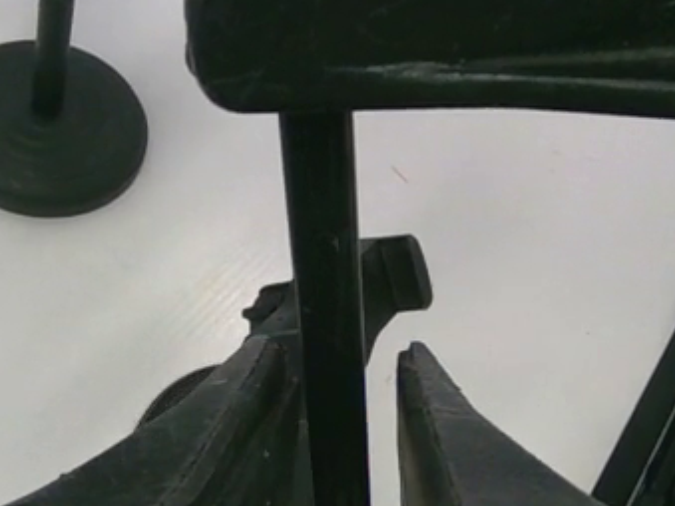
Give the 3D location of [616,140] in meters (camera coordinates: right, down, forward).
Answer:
(0.215, -0.087, 0.659)

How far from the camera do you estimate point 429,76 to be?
0.078m

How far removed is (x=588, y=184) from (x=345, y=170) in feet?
1.843

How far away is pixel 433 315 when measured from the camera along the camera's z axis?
20.52 inches

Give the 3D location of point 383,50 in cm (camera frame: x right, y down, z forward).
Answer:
(0.4, -1.8, 7.7)

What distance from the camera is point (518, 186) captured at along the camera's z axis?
0.599m

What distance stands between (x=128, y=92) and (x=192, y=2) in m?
0.448

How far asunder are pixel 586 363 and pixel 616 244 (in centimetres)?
10.6

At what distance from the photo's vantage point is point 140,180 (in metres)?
0.497

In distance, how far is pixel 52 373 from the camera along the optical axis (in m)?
0.427

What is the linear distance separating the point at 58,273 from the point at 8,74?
11.8 cm

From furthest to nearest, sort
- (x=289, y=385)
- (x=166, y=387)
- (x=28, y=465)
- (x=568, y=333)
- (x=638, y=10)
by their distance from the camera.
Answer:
(x=568, y=333) → (x=166, y=387) → (x=28, y=465) → (x=289, y=385) → (x=638, y=10)

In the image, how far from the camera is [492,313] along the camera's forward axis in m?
0.537

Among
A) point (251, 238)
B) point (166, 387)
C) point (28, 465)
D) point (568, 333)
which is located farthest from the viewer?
point (568, 333)

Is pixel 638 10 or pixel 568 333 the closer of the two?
pixel 638 10

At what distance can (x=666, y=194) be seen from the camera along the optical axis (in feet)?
2.135

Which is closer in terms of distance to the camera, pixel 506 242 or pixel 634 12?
pixel 634 12

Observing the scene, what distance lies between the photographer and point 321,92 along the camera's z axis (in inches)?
3.12

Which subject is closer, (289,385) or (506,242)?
(289,385)

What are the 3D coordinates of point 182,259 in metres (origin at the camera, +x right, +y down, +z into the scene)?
(-0.085, 0.004, 0.482)

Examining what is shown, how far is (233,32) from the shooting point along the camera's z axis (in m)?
0.077

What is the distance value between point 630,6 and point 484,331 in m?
0.464

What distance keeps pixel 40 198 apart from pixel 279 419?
0.363 m
